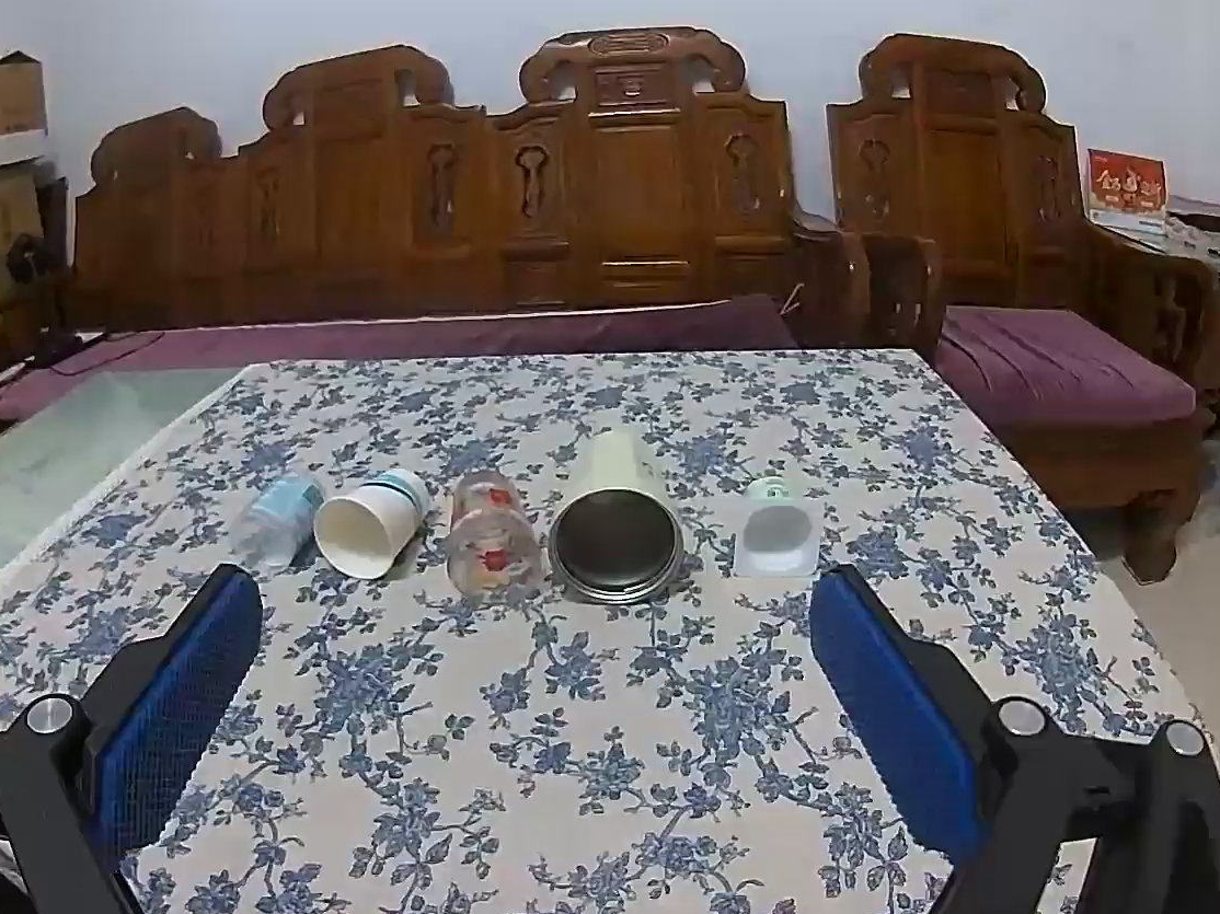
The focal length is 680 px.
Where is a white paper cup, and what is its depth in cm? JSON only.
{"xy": [365, 524], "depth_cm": 48.8}
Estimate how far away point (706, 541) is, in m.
0.509
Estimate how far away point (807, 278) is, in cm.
119.4
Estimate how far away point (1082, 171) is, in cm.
123.2
